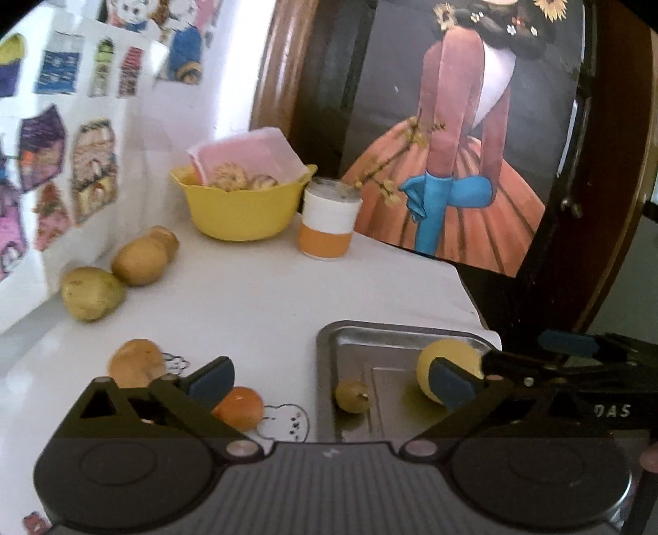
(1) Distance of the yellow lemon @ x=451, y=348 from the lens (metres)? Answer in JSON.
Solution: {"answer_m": 0.240}
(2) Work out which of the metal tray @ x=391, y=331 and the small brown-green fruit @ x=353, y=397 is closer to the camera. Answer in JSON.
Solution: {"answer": "small brown-green fruit"}
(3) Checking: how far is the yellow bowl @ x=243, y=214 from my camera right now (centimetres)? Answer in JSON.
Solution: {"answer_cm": 38.0}
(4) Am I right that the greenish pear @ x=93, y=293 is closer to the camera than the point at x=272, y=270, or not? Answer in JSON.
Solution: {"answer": true}
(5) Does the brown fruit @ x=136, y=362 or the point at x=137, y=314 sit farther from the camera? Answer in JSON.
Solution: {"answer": "point at x=137, y=314"}
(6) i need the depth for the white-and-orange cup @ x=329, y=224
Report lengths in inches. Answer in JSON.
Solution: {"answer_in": 16.3}
